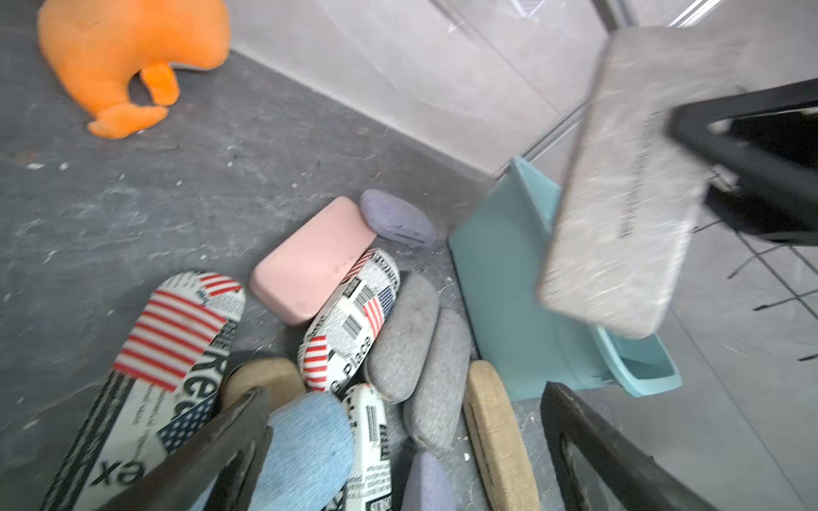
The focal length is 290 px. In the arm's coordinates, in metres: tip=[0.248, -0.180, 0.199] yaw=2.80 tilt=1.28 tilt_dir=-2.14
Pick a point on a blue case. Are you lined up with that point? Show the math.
Blue case: at (306, 447)
Going straight down, the gripper lands at: (286, 457)
Error right in the image ~ 0.011 m
Error up in the image ~ 0.006 m
Image right, in the arm's axes = (cos(yaw), sin(yaw)) = (cos(2.80), sin(2.80)) = (-0.942, 0.335)
Image up, in the arm's axes = (-sin(yaw), cos(yaw)) = (-0.335, -0.942)
Move = error right * image right + error up * image up = 0.011 * (-0.942, 0.335) + 0.006 * (-0.335, -0.942) = (-0.012, -0.002) m
New position = tip + move = (0.248, -0.180) + (-0.012, -0.002) = (0.236, -0.182) m
Distance to move = sqrt((-0.012)**2 + (-0.002)**2) = 0.012 m
Lined up (within 0.02 m)? 0.012 < 0.02, so yes
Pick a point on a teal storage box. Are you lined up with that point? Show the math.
Teal storage box: at (508, 282)
Going straight down, the gripper lands at: (286, 457)
Error right in the image ~ 0.241 m
Error up in the image ~ 0.200 m
Image right, in the arm's axes = (cos(yaw), sin(yaw)) = (cos(2.80), sin(2.80)) = (-0.942, 0.335)
Image up, in the arm's axes = (-sin(yaw), cos(yaw)) = (-0.335, -0.942)
Move = error right * image right + error up * image up = 0.241 * (-0.942, 0.335) + 0.200 * (-0.335, -0.942) = (-0.294, -0.108) m
New position = tip + move = (0.248, -0.180) + (-0.294, -0.108) = (-0.046, -0.288) m
Distance to move = sqrt((-0.294)**2 + (-0.108)**2) = 0.313 m
Lined up (within 0.02 m)? 0.313 >= 0.02, so no
